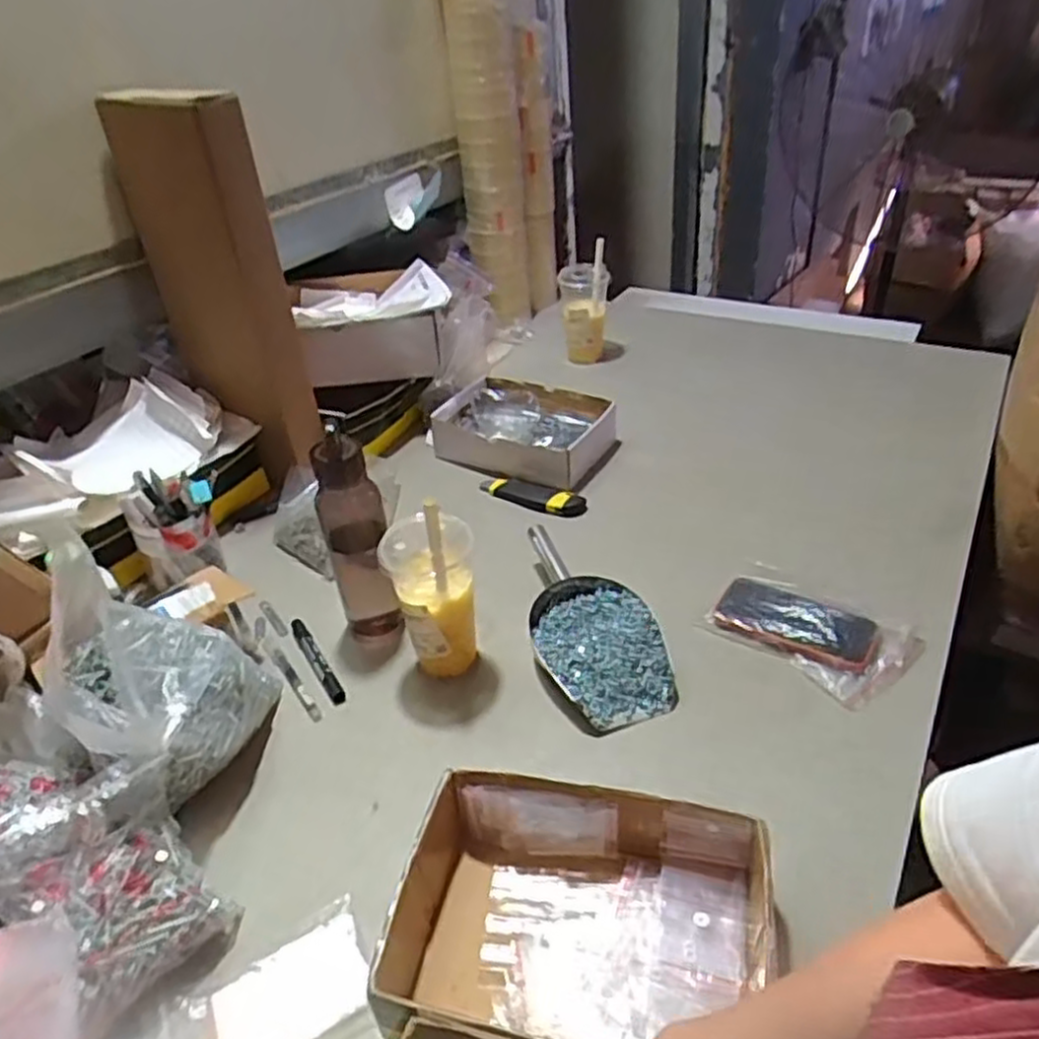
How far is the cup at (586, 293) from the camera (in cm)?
141.1
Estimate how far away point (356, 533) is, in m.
0.776
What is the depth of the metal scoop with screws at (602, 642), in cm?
82.7
